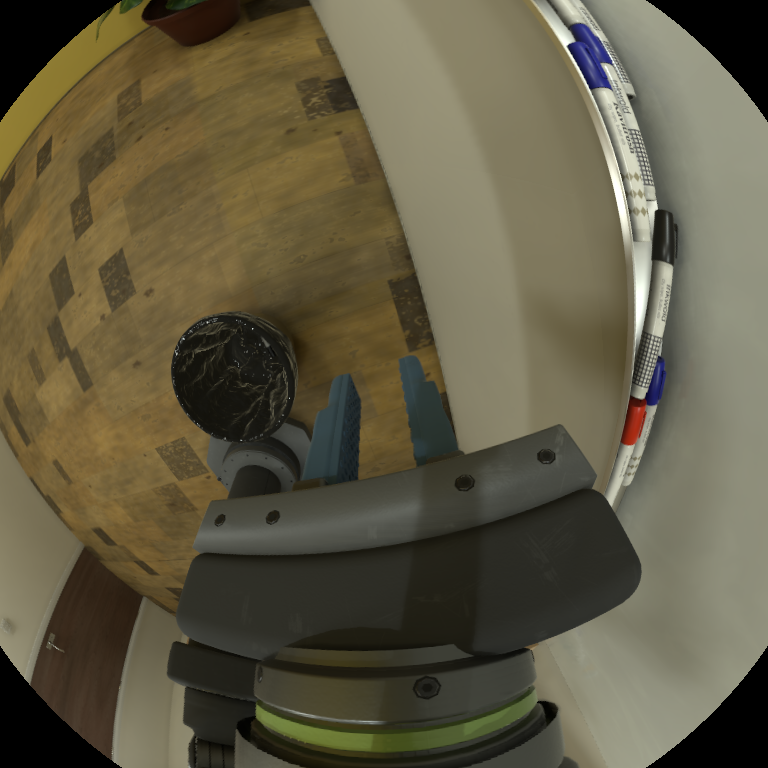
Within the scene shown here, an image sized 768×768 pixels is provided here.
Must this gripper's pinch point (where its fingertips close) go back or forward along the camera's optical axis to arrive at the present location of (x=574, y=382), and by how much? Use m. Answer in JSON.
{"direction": "forward", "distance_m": 0.148}

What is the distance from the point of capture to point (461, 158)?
0.32m

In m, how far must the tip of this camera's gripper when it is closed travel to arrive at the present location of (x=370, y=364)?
0.77

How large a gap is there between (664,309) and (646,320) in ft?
0.06

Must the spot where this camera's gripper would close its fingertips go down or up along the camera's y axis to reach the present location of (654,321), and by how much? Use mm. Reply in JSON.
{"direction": "up", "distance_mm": 40}

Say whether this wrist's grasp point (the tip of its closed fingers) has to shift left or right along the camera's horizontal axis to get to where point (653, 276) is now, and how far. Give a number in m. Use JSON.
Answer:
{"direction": "right", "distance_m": 0.185}

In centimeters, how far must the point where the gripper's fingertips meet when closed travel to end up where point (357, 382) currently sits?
79.2

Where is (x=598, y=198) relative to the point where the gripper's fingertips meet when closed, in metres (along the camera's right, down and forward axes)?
(0.193, -0.163, 0.003)

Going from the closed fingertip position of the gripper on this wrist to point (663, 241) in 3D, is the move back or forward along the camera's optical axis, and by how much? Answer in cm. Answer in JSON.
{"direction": "back", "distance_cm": 5.5}

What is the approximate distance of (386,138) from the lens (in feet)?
1.77

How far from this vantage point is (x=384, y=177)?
27.20 inches

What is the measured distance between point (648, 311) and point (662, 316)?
1.1 cm

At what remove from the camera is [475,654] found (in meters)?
0.03

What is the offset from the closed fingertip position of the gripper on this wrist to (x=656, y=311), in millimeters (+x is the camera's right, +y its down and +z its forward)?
(186, -47, -35)

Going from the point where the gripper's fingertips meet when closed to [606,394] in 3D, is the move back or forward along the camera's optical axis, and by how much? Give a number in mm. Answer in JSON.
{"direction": "forward", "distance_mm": 92}

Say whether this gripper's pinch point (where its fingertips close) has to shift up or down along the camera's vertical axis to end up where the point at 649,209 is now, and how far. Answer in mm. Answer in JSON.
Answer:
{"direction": "up", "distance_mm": 119}

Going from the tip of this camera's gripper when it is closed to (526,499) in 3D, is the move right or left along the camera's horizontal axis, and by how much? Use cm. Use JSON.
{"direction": "right", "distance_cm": 3.3}

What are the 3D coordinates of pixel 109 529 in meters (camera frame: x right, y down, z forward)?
(-1.853, 0.982, 1.045)

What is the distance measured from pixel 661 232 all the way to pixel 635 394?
0.384ft

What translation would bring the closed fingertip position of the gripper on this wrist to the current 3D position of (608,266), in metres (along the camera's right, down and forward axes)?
(0.212, -0.108, 0.031)
